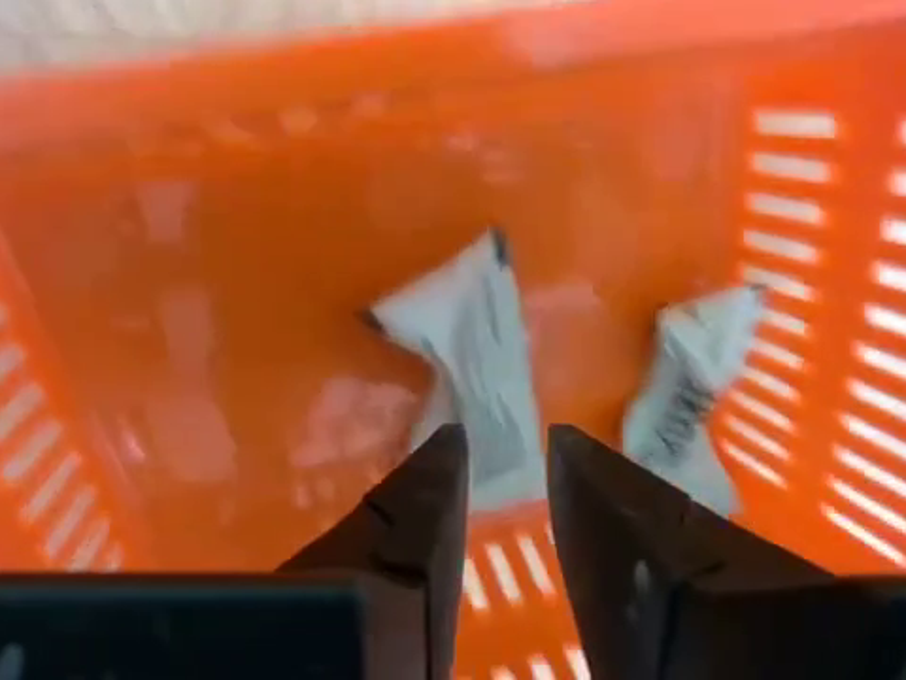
The TCP must translate sideways to align with the sachet at (470,359), by 0.6 cm left.
The remaining forward travel before the fingers are even with the sachet at (470,359) is 1.0 cm.
From the hand camera's perspective, the sachet at (470,359) is offset from the gripper centerline by 1.3 cm up.
